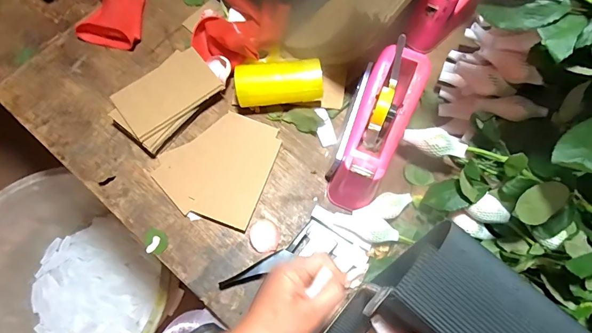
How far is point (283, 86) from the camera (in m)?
0.50
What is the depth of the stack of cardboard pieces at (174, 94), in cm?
53.5
